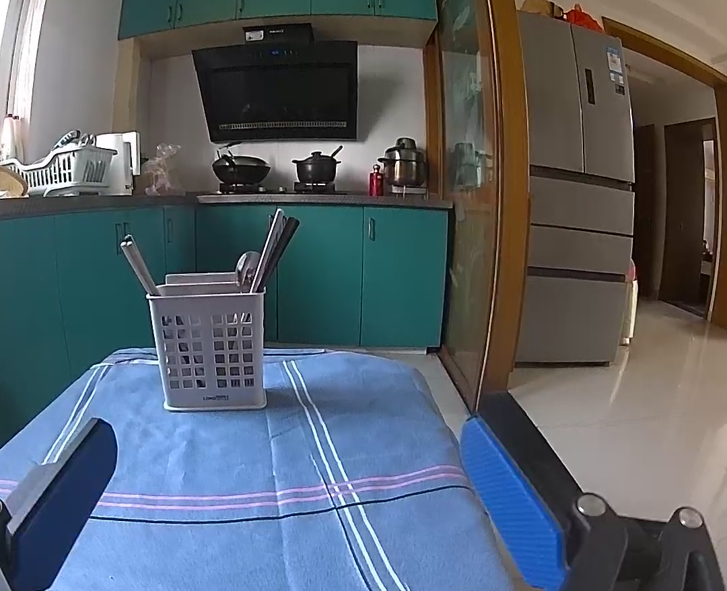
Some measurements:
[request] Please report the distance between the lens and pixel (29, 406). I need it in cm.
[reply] 74.8 centimetres
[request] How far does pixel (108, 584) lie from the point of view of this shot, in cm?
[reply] 20.7 centimetres
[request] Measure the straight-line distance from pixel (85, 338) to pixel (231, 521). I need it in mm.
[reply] 1006 millimetres
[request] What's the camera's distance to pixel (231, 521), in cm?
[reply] 31.1 centimetres
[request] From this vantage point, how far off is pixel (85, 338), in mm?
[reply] 1025 millimetres
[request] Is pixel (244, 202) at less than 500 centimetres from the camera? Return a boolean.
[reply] True
